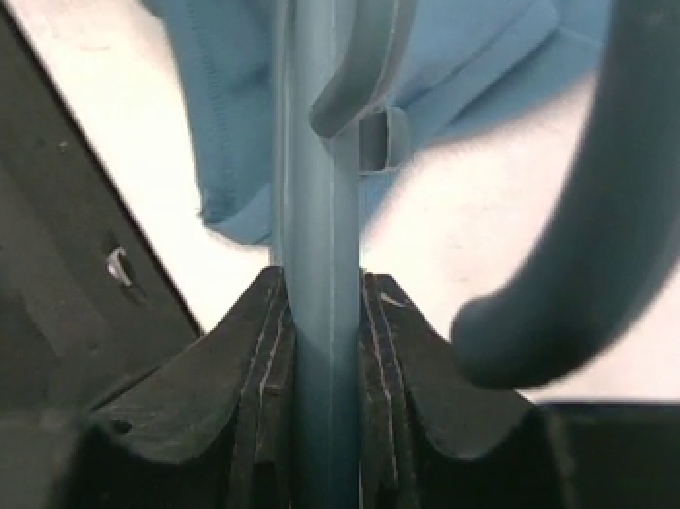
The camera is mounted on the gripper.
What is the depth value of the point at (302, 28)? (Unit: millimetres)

111 mm

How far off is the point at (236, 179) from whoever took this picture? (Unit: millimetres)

355 mm

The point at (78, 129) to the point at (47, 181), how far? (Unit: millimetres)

29 mm

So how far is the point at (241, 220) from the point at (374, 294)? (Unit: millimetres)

219 mm

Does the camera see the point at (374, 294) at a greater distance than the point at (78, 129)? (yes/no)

no

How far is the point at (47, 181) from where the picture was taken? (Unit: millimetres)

359 mm

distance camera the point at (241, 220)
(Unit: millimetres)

337 mm

